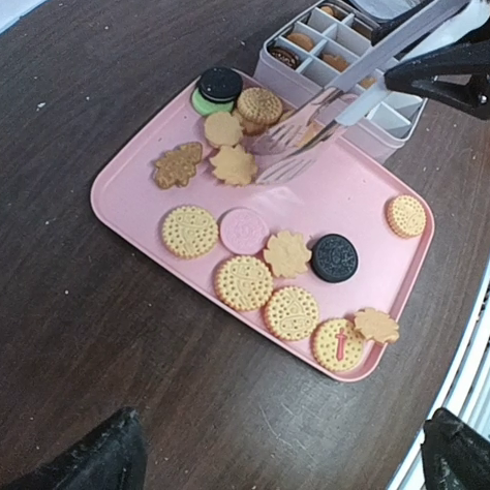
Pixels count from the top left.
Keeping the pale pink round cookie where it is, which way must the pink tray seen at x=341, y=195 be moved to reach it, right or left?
left
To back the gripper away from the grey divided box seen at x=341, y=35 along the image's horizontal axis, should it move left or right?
left
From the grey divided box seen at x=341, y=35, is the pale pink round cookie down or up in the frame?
down
